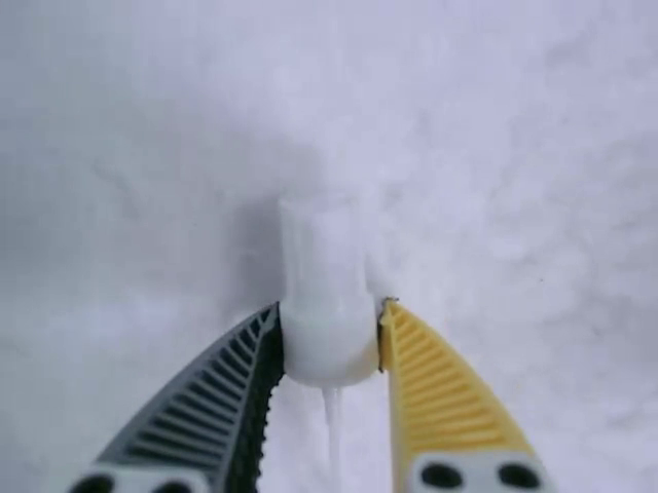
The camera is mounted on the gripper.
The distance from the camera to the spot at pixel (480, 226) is 122 mm.
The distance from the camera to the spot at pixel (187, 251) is 124 mm.
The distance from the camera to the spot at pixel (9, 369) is 134 mm.
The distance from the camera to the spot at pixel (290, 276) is 111 mm.
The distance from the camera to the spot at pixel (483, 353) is 133 mm.
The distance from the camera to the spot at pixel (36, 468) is 144 mm.
